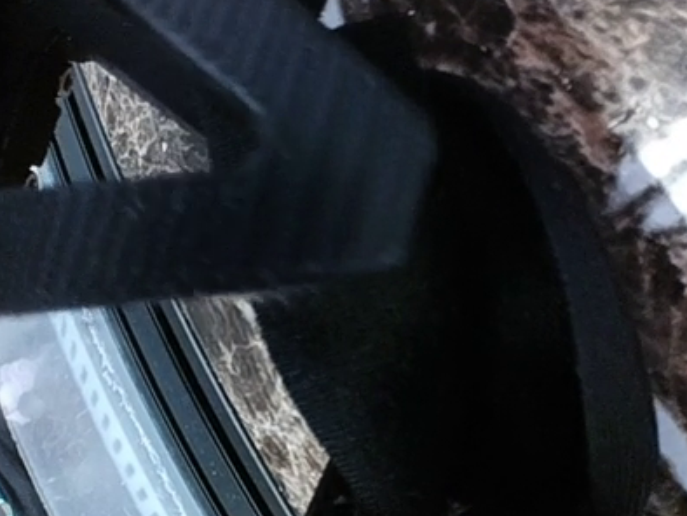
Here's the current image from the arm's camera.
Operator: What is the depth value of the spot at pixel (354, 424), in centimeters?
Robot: It's about 6.3 centimeters away.
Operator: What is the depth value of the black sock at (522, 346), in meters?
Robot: Looks like 0.067 meters.
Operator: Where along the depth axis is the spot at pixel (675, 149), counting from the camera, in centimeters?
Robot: Estimated at 5.6 centimeters.
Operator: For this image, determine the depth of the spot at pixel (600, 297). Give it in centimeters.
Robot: Roughly 6.3 centimeters.
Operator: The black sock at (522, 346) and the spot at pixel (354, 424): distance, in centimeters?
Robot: Around 2.2 centimeters.
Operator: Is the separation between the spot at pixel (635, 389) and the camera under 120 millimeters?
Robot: Yes.
